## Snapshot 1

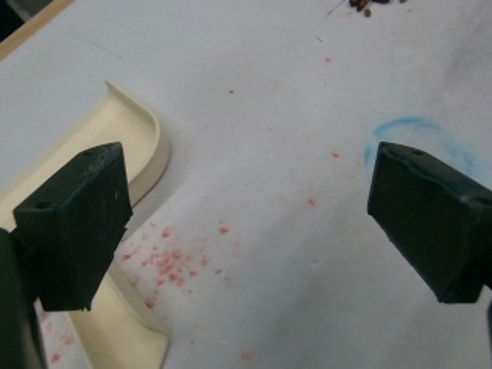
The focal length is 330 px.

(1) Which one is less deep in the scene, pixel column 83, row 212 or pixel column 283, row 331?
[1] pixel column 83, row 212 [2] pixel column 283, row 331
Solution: [1] pixel column 83, row 212
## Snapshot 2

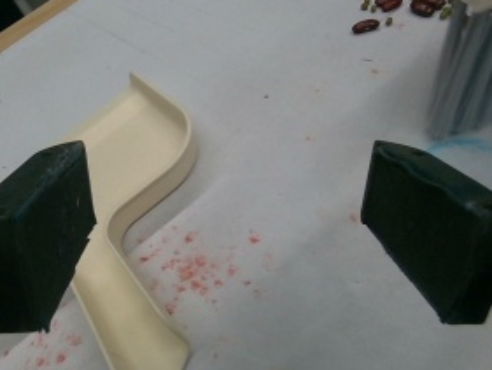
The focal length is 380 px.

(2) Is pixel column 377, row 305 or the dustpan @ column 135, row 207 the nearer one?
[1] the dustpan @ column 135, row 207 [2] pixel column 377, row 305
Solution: [2] pixel column 377, row 305
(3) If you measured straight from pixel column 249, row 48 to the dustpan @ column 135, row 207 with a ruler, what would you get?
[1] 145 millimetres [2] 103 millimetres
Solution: [1] 145 millimetres
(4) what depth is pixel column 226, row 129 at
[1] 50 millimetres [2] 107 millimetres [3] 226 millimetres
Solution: [3] 226 millimetres
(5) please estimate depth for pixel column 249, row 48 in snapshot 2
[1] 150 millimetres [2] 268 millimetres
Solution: [2] 268 millimetres
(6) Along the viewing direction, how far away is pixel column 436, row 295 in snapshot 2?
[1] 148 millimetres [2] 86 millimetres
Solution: [2] 86 millimetres
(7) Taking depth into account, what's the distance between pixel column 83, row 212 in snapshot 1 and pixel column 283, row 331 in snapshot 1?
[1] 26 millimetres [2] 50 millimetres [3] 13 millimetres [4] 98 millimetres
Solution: [4] 98 millimetres
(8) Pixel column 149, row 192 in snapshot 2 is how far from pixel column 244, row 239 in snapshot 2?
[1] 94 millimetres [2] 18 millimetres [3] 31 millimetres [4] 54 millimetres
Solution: [4] 54 millimetres
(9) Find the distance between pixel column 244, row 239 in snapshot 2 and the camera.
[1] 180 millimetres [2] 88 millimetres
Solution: [1] 180 millimetres
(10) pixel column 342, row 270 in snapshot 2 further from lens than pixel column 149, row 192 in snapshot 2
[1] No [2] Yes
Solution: [1] No
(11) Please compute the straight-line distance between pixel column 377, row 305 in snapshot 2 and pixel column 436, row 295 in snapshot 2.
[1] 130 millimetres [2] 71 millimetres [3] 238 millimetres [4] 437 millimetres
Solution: [2] 71 millimetres
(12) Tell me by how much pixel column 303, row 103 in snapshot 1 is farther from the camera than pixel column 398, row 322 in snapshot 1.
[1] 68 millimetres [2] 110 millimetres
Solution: [1] 68 millimetres
